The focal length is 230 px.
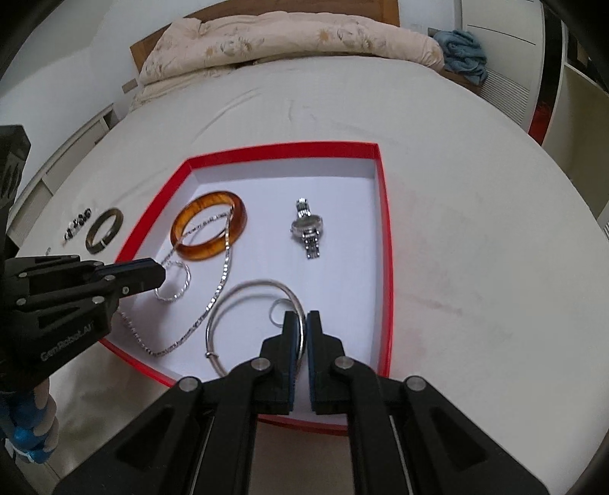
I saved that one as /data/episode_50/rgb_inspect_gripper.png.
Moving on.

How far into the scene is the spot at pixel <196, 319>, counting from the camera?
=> Depth: 150 mm.
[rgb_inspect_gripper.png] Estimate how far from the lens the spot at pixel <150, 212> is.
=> Close to 185 mm.
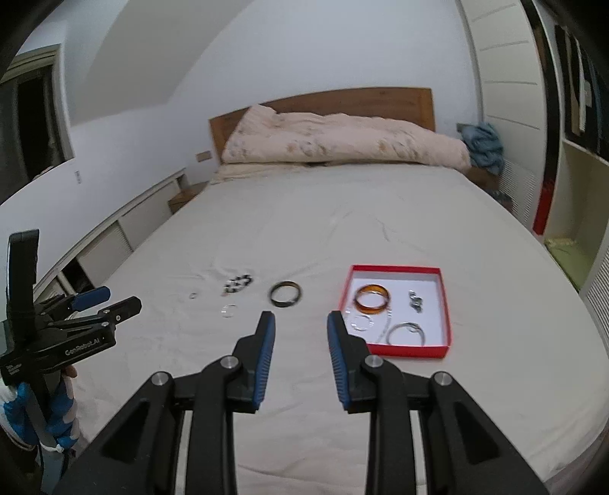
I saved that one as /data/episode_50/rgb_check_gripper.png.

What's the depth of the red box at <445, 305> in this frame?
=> 366 mm or so.
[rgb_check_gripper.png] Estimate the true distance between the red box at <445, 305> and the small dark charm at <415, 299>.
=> Close to 72 mm.
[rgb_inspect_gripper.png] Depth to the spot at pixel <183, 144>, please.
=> Depth: 343 mm.
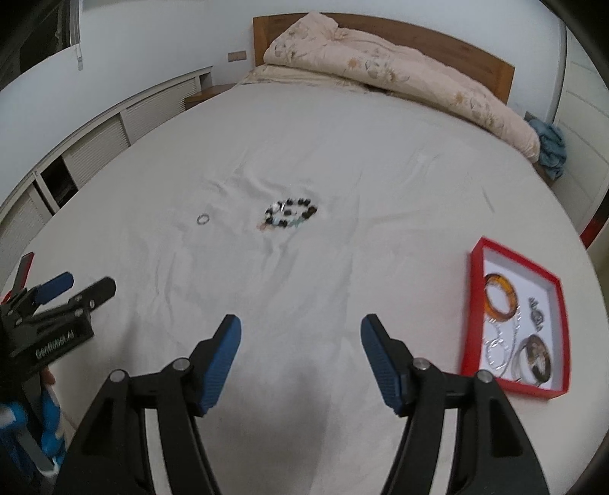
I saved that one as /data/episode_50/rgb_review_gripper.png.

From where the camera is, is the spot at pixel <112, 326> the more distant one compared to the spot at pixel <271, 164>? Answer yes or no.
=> no
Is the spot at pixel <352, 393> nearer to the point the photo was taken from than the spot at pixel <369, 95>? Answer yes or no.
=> yes
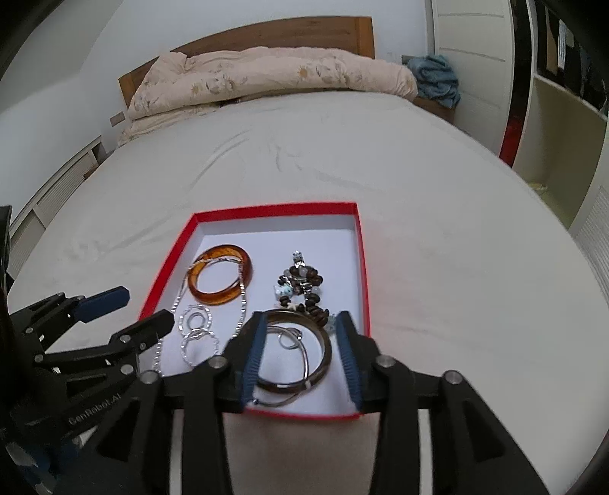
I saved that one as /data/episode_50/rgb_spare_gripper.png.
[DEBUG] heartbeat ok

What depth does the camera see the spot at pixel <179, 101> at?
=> 925 mm.
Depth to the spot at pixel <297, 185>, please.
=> The depth is 353 mm.
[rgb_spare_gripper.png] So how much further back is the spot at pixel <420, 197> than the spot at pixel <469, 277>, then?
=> The spot at pixel <420, 197> is farther by 100 mm.
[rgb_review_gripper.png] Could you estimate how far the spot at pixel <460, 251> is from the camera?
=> Its depth is about 295 mm.
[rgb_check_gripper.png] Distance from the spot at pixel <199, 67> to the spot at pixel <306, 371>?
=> It comes to 2276 mm.
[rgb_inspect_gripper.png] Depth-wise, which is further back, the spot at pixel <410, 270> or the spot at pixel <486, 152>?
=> I think the spot at pixel <486, 152>.
